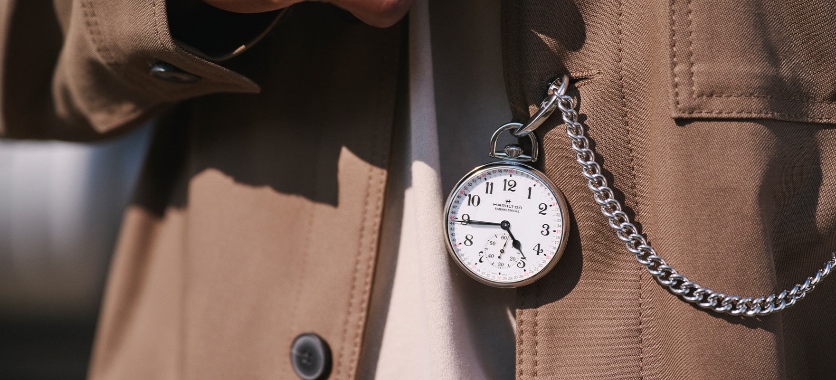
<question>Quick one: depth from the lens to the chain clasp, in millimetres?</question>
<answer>I'd estimate 254 millimeters.</answer>
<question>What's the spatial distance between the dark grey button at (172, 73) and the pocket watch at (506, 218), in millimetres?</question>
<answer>My estimate is 155 millimeters.</answer>
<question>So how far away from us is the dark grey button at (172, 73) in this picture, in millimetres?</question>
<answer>Depth: 283 millimeters.</answer>
